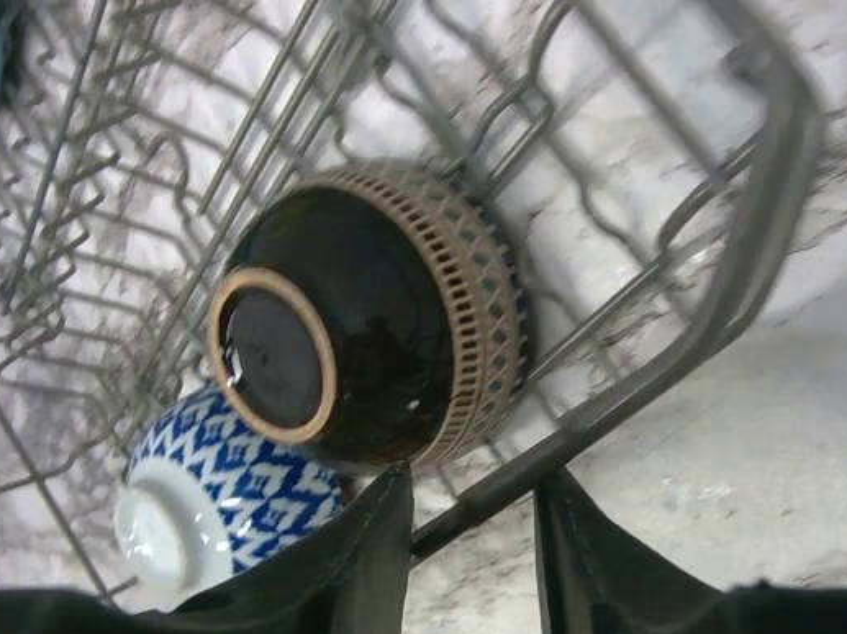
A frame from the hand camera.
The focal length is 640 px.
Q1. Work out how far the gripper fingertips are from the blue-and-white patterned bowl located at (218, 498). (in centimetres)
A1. Approx. 15 centimetres

